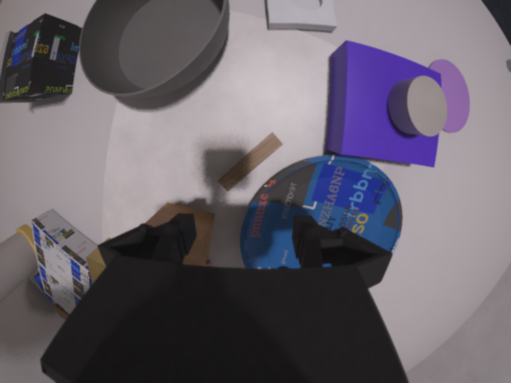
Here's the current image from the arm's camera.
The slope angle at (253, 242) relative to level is 23 deg.
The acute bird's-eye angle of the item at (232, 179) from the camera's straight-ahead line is 44 deg.
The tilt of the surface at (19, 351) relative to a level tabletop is 90 deg.
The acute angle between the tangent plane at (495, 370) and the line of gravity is 0 deg.
